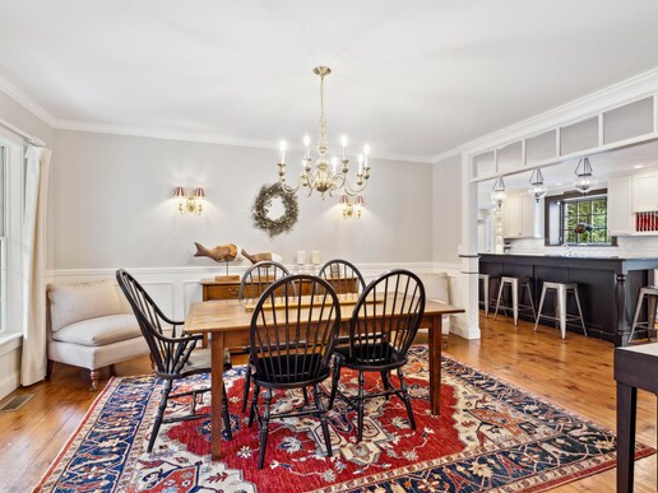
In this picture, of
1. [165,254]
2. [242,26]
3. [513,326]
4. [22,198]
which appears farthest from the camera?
[513,326]

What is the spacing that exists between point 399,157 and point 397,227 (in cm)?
99

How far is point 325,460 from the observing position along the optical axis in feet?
6.89

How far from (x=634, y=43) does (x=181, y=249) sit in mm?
4478

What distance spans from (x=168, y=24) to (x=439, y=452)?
2.92 meters

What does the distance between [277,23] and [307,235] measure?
120 inches

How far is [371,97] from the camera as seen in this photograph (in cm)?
334

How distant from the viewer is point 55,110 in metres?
3.78

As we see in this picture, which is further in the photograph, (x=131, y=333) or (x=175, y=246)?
(x=175, y=246)

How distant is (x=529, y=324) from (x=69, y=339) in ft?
18.6

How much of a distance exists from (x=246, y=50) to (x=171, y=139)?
2337 millimetres

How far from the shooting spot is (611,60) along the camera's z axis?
8.54 ft

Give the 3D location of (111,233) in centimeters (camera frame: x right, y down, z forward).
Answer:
(-240, -14, 433)

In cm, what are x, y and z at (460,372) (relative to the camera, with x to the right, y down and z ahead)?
(121, 116, 347)

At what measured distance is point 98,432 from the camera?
2466 millimetres

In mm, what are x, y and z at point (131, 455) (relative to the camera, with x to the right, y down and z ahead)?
(-1105, 1177, 2196)

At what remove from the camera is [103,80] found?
308 cm

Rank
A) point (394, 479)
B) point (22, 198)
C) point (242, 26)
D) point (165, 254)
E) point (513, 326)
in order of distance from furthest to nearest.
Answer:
1. point (513, 326)
2. point (165, 254)
3. point (22, 198)
4. point (242, 26)
5. point (394, 479)

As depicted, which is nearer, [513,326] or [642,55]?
[642,55]

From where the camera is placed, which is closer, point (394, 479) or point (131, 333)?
point (394, 479)

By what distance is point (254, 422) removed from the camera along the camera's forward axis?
259 centimetres

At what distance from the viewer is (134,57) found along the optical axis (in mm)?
2694

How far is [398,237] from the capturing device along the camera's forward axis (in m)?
5.47
